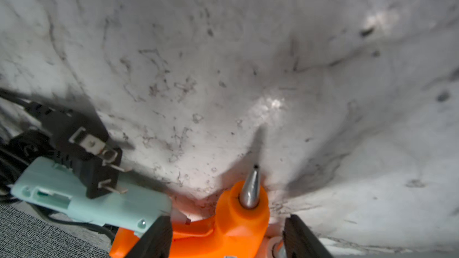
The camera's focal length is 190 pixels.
<question>What's the planar correction from the current tool axis to the orange hot melt glue gun at (220, 241)? Measure in mm.</question>
<answer>Left by 5mm, down by 15mm</answer>
<question>Estimate the camera's range to the orange hot melt glue gun at (220, 241). Measure in mm.</question>
<answer>104mm</answer>
